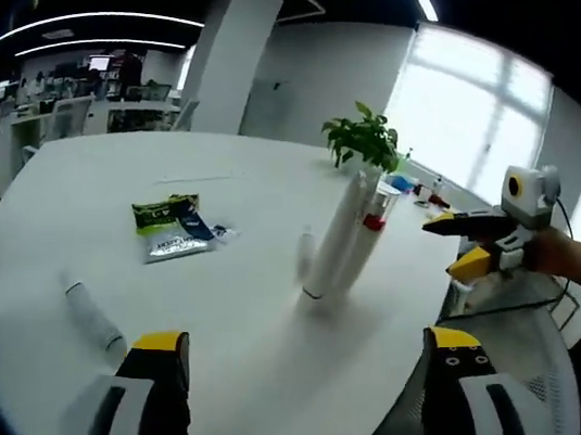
Prompt: Depth check: which is nearer the camera, the point at (x=409, y=307) or the point at (x=115, y=256)?
Response: point at (x=115, y=256)

Prompt: Need the closer of the point at (x=262, y=50) and the point at (x=394, y=148) to the camera.
Response: point at (x=394, y=148)

Prompt: Please report the distance between the lens and the point at (x=499, y=246). Measure in m. Just the number.
Response: 0.174

Prompt: Quick one: depth of the point at (x=413, y=197) in m? Just the number.
Response: 1.141

Prompt: is the camera less than 0.4 metres away from the point at (x=214, y=363)
Yes or no?
Response: Yes.

Prompt: how far is it the point at (x=262, y=50) to the point at (x=409, y=307)
Measure in m. Just the number.
Response: 3.371

